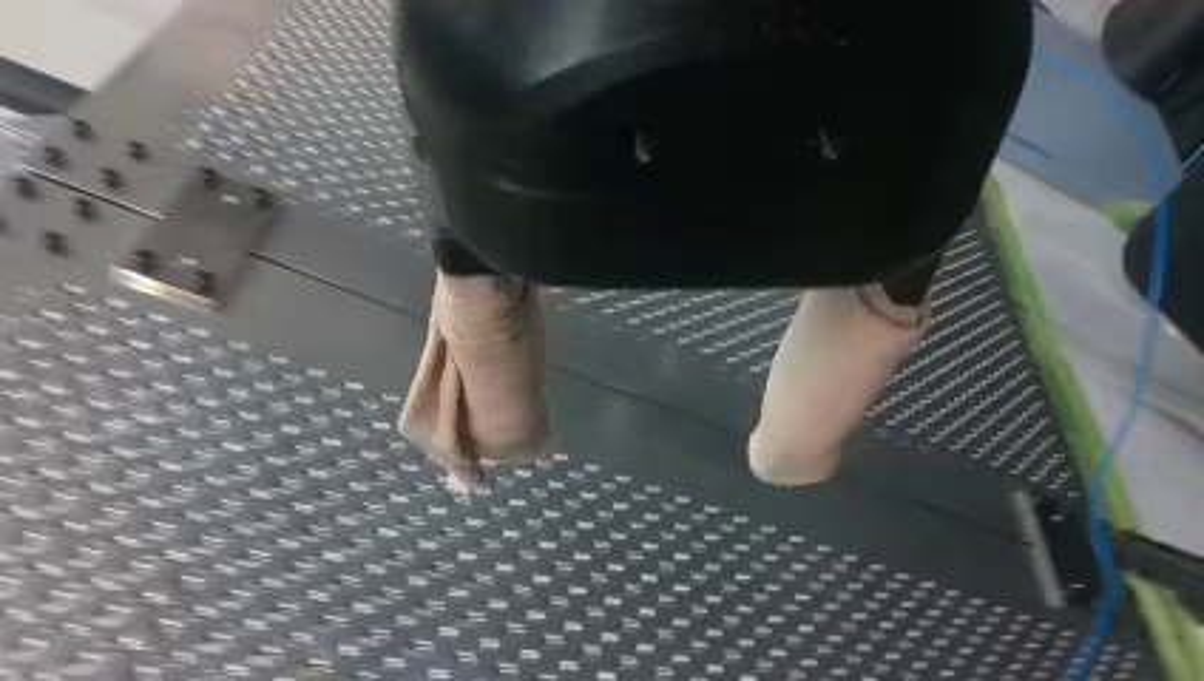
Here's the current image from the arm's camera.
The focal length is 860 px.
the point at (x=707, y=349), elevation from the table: 0.0 inches.
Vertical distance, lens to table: 14.3 inches.
